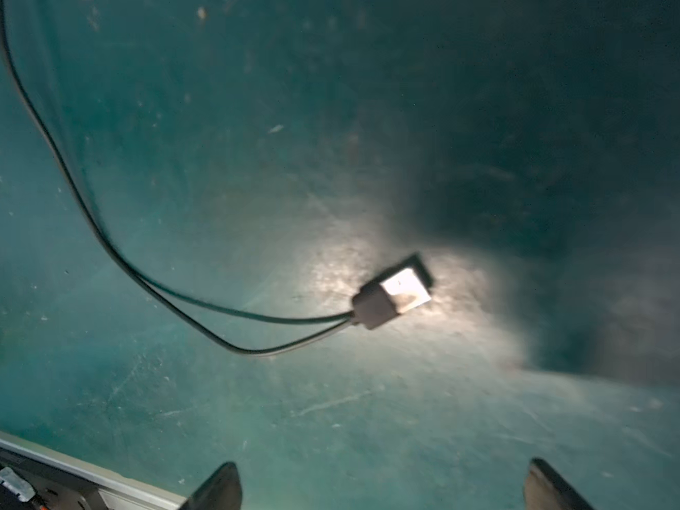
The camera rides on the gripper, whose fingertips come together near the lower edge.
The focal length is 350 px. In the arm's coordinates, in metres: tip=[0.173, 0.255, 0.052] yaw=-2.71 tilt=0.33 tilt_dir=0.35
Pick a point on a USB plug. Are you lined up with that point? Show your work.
USB plug: at (388, 299)
Spot straight below the gripper: (414, 381)
Error right in the picture ≈ -0.011 m
Error up in the picture ≈ 0.035 m
Picture right, in the arm's axes = (cos(yaw), sin(yaw)) = (cos(-2.71), sin(-2.71)) = (-0.908, -0.418)
Picture up, in the arm's axes = (-sin(yaw), cos(yaw)) = (0.418, -0.908)
Move = error right × picture right + error up × picture up = -0.011 × (-0.908, -0.418) + 0.035 × (0.418, -0.908) = (0.025, -0.027) m
Target = tip + move = (0.173, 0.255) + (0.025, -0.027) = (0.198, 0.228) m
Length of the move = √(0.025² + (-0.027)²) = 0.037 m
Lined up (within 0.02 m)? 0.037 ≥ 0.02, so no
